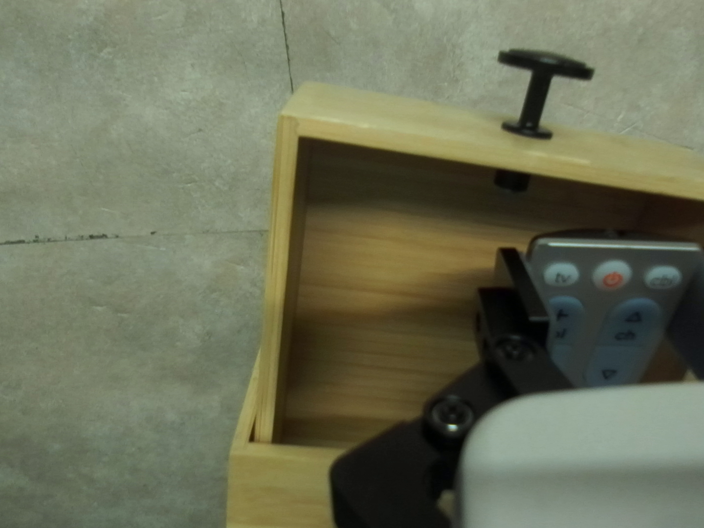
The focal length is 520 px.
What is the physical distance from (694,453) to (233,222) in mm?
284

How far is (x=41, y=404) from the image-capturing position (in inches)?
15.52

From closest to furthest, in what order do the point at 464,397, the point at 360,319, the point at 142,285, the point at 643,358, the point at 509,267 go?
the point at 464,397 → the point at 509,267 → the point at 643,358 → the point at 360,319 → the point at 142,285

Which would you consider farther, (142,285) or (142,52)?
(142,285)

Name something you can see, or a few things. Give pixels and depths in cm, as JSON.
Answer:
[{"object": "open drawer", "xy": [365, 245], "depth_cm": 22.5}, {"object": "remote", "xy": [613, 304], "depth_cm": 15.5}]

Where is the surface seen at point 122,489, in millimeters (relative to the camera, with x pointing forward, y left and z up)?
(436, 183, -181)

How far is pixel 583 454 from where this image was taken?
6.9 centimetres

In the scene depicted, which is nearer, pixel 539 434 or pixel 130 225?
pixel 539 434

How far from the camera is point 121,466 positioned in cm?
42.4

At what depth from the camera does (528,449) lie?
0.233ft

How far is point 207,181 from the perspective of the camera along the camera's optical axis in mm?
309

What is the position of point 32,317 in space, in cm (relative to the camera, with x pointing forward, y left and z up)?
(35.8, 20.7, -3.5)

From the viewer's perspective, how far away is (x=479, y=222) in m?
0.218

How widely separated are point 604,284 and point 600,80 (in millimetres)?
173

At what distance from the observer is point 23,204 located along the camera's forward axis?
1.050ft

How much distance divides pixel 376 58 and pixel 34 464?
39.5cm

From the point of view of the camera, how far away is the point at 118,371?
14.88 inches

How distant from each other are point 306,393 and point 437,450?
0.564ft
